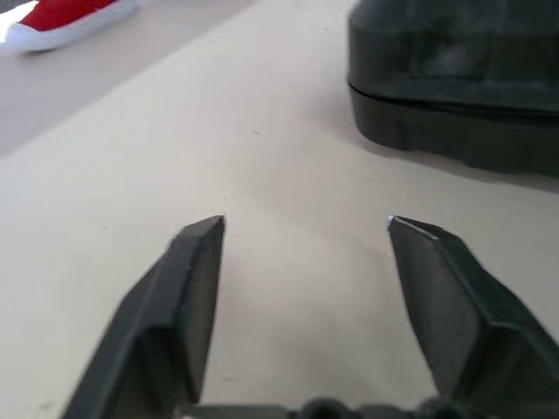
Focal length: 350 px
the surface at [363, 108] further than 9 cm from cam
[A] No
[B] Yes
[B] Yes

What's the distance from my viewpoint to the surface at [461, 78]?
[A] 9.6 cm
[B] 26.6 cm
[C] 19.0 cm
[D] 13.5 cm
[D] 13.5 cm

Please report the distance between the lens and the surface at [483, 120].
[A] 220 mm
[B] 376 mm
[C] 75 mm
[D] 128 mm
[D] 128 mm

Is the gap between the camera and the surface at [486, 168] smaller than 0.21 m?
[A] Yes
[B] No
[A] Yes

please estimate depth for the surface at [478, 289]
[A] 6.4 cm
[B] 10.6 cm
[A] 6.4 cm

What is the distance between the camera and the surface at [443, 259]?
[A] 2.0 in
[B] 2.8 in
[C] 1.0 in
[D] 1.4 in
[B] 2.8 in

